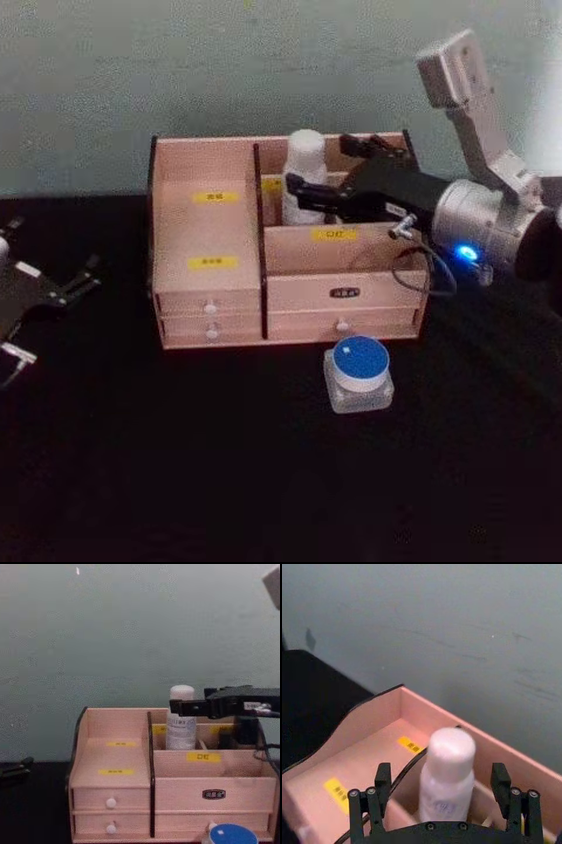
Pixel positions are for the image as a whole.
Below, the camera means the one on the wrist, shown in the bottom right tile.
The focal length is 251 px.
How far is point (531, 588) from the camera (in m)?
0.275
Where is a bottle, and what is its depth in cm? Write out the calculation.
Position in the image: (447, 776)
Edges: (420, 773), (474, 776)
Size in the image = √((474 - 420)² + (776 - 773)²) = 54 px
Physical size ≈ 4.2 cm
Depth = focal length · physical size / size in the image = 251 · 4.2 / 54 = 19.5 cm
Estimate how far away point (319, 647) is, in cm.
70.7
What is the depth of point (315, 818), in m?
0.240
